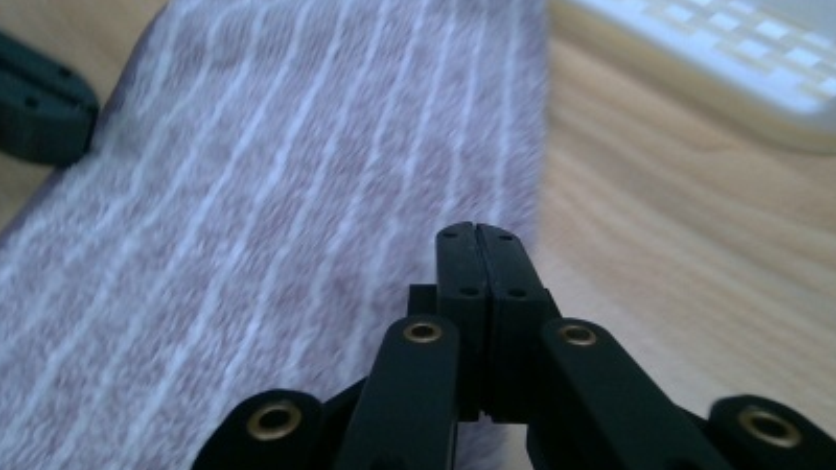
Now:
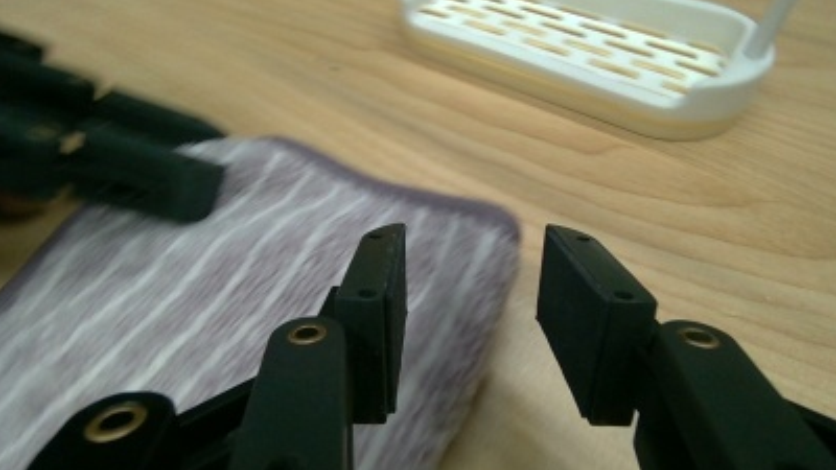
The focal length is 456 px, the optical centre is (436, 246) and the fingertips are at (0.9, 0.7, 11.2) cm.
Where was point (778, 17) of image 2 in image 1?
out of view
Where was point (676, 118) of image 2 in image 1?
[806, 126]
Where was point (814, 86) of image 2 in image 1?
out of view
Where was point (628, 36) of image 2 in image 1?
[763, 23]
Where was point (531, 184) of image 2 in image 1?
[630, 171]
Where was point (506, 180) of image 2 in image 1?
[604, 161]
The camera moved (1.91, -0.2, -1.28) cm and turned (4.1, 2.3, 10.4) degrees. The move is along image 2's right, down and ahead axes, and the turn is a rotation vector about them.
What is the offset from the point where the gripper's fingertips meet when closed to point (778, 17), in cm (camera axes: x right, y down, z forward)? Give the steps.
Same point in image 1: out of view, so can't triangulate
Estimated depth ≈ 15.7 cm
Right of the camera ≈ 11.9 cm
Down from the camera ≈ -8.0 cm
From the fingertips = (right, down, depth) − fingertips = (11.9, -8.0, 15.7) − (0.9, 0.7, 11.2) = (11.0, -8.7, 4.5) cm
Is that point where the fingertips would close? no
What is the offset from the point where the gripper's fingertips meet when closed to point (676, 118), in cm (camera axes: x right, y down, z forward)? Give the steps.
Same point in image 1: (806, 126)
Lens distortion: small
Without the rotation = (806, 126) rotated by (-4.1, -2.3, -10.4) degrees = (746, 104)
Disparity in x = 746 − 676 = 70 px
Pixels from centre = 746 − 436 = 310 px
Depth = (focal length × move right − pixels from centre × move ahead) / disparity = (456 × 1.91 − 310 × (-1.28)) / 70 = (870.96 − (-396.8)) / 70 = 1267.76 / 70 = 18.1 cm
Right of the camera = (x − centre x) × depth / focal length = (676 − 436) × 18.1 / 456 = 9.5 cm
Down from the camera = (y − centre y) × depth / focal length = (118 − 246) × 18.1 / 456 = -5.1 cm
From the fingertips = (right, down, depth) − fingertips = (9.5, -5.1, 18.1) − (0.9, 0.7, 11.2) = (8.6, -5.8, 6.9) cm
Is that point where the fingertips would close? no
